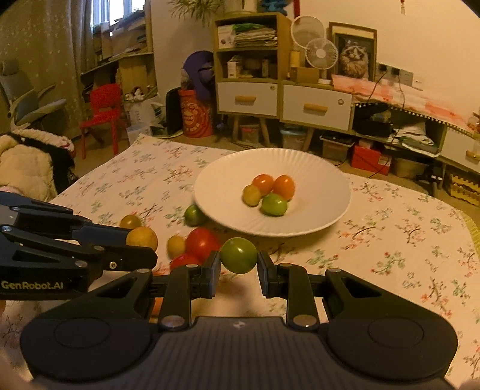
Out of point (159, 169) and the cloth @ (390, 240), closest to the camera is the cloth @ (390, 240).
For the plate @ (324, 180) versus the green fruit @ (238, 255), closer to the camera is the green fruit.
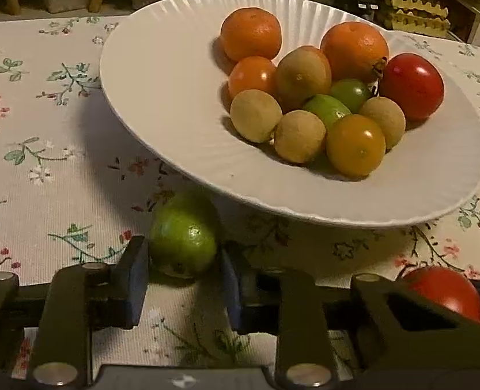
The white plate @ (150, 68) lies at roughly 8.4 inches from the camera.
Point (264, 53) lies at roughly 9.4 inches from the camera.
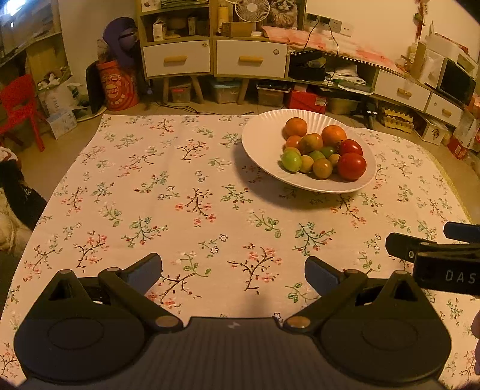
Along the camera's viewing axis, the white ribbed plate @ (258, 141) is 12.9 inches out.
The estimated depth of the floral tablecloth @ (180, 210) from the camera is 10.8 inches.
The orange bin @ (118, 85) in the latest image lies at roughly 42.4 inches from the camera.
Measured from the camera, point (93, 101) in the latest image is 42.4 inches away.
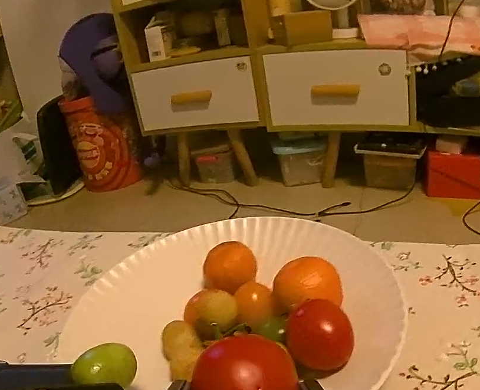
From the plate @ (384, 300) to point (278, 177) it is 42.7 inches.
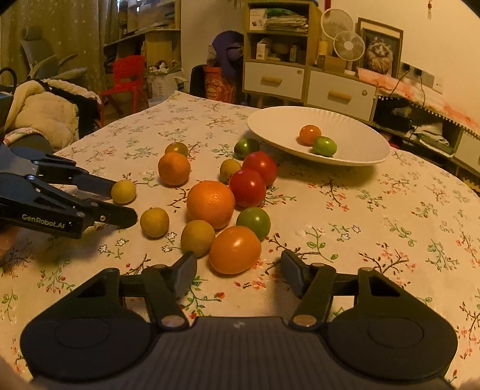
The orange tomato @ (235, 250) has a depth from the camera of 5.7 inches.
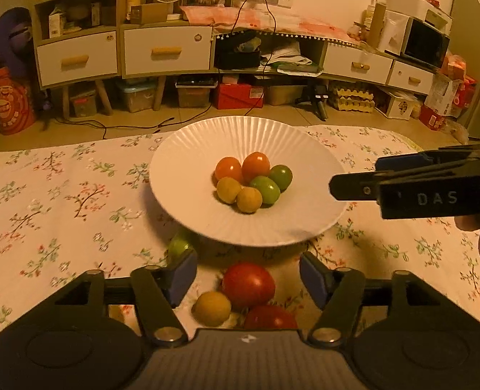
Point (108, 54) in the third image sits 37.4 inches from the camera.
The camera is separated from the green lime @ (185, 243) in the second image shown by 5.8 inches.
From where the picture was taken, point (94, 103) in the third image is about 43.3 inches away.
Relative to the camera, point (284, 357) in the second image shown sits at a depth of 2.7 inches.
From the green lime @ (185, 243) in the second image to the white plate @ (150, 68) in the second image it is 4.3 inches.
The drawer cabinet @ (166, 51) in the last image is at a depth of 37.2 inches.
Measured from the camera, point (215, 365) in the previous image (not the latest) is 1.5 inches away.
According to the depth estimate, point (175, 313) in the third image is 7.6 inches from the camera.
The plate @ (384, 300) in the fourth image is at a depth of 9.3 inches.
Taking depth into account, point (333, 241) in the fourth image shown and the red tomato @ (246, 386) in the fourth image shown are 7.4 inches apart.
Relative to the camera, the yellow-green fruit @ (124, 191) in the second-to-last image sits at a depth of 8.1 inches.
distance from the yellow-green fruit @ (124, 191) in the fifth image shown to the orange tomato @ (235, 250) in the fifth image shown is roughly 5.4 inches
